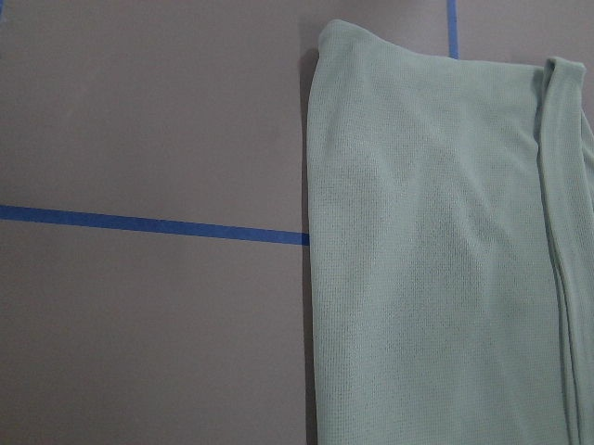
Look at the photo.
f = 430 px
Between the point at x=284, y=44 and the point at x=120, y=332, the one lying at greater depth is the point at x=284, y=44.
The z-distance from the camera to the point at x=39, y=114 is 31.5 cm.
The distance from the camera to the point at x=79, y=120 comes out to 32.0 cm.
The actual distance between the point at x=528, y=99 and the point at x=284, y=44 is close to 24.9 cm.
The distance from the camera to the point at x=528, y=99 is 42.8 cm.
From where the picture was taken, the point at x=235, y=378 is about 31.0 cm away.
